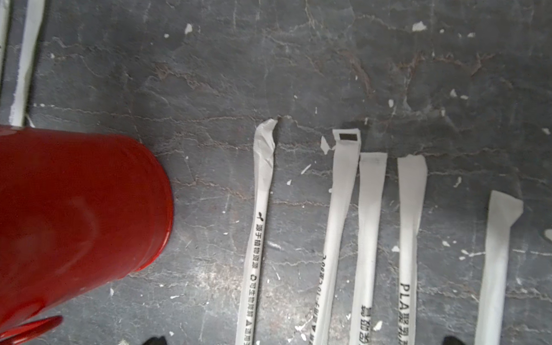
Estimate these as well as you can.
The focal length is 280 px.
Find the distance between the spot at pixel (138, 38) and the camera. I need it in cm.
20.2

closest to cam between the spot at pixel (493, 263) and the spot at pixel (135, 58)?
spot at pixel (493, 263)

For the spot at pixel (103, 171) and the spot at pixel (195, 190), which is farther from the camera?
spot at pixel (195, 190)

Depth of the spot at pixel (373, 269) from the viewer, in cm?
15.3

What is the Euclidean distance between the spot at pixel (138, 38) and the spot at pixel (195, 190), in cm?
10.1

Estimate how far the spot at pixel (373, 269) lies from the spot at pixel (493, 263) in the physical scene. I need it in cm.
6.1

